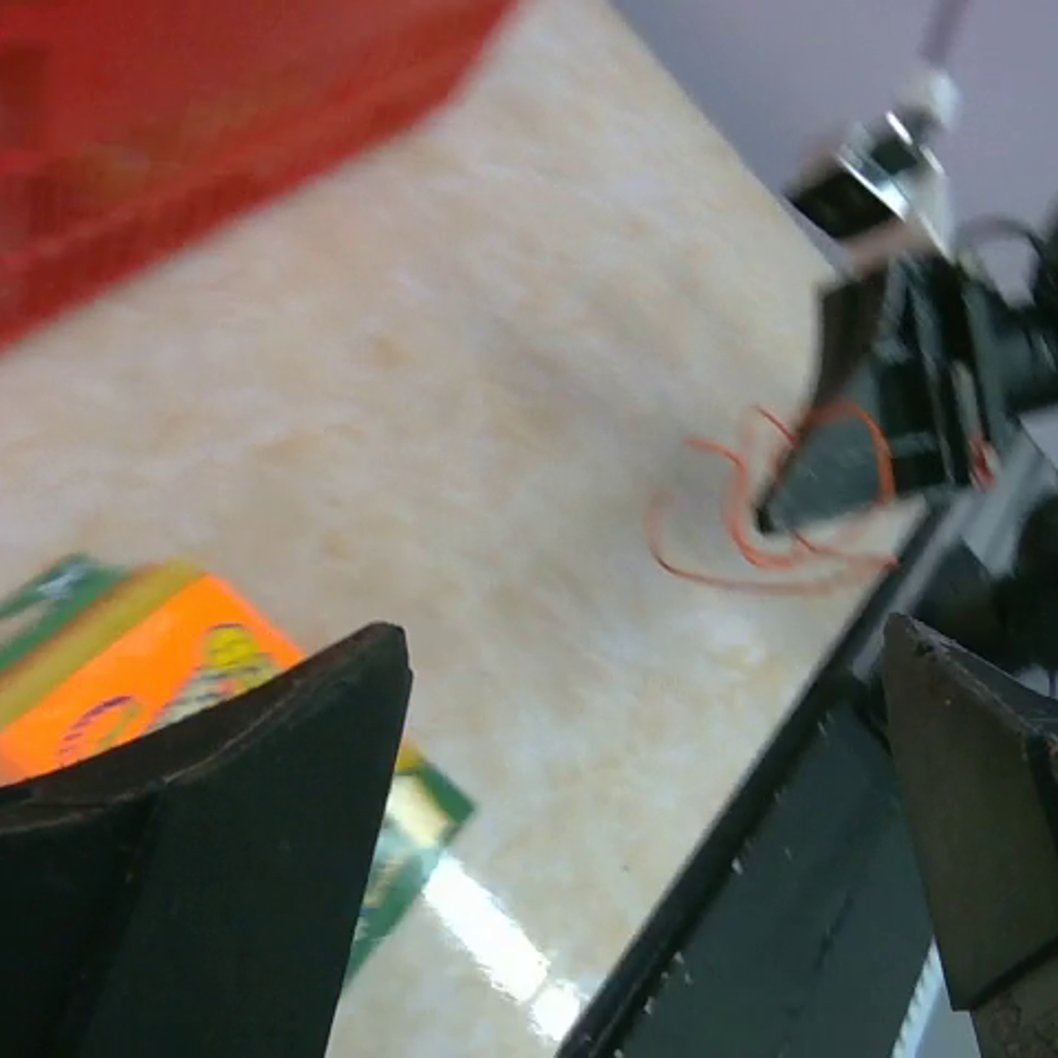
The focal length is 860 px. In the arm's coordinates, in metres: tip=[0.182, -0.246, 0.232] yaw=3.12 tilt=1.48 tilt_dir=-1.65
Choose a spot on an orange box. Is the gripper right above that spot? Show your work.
Orange box: at (206, 649)
Going straight down, the gripper lands at: (321, 877)
Error right in the picture ~ -0.061 m
Error up in the picture ~ 0.045 m
Picture right, in the arm's axes = (cos(yaw), sin(yaw)) = (cos(3.12), sin(3.12)) = (-1.000, 0.022)
Picture up, in the arm's axes = (-sin(yaw), cos(yaw)) = (-0.022, -1.000)
Move = error right * picture right + error up * picture up = -0.061 * (-1.000, 0.022) + 0.045 * (-0.022, -1.000) = (0.060, -0.046) m
Goal = tip + move = (0.182, -0.246) + (0.060, -0.046) = (0.242, -0.292) m
Length of the move = sqrt(0.060**2 + (-0.046)**2) = 0.076 m
Lined up (within 0.02 m)? 0.076 >= 0.02, so no
